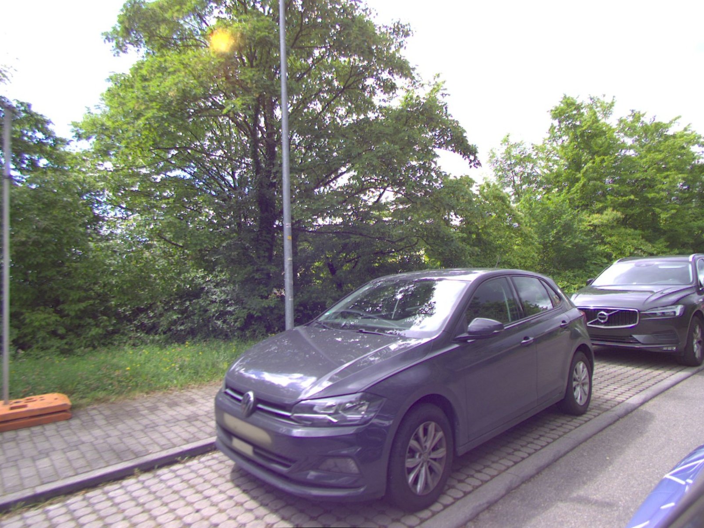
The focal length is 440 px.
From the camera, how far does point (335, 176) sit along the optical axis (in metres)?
12.0

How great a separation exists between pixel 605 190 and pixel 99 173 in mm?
24184

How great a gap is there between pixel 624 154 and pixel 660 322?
62.3 ft

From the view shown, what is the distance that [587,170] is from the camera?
2016 centimetres

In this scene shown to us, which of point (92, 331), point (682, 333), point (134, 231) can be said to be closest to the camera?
point (682, 333)

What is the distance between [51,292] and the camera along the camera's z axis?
809 centimetres

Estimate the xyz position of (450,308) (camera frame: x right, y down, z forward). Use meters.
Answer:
(1.21, 0.53, 5.47)

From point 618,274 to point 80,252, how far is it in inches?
423

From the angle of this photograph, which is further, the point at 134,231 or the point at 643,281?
the point at 134,231

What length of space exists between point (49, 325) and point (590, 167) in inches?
827

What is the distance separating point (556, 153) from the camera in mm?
22640

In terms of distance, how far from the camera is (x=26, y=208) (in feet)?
25.0

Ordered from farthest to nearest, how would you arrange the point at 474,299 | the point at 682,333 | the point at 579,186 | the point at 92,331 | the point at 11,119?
the point at 579,186 > the point at 92,331 > the point at 682,333 > the point at 11,119 > the point at 474,299

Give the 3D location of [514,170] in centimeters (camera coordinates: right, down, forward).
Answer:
(788, -442, 2176)

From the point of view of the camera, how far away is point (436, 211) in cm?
991

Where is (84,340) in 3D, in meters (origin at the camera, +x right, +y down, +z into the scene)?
(-5.16, 1.42, 8.18)

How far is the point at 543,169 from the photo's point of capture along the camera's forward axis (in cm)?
2331

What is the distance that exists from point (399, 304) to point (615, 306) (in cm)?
399

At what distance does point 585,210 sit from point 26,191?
2216 centimetres

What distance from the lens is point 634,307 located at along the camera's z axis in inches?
263

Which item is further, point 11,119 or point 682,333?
point 682,333

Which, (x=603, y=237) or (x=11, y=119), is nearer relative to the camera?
(x=11, y=119)

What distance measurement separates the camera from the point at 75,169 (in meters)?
11.6
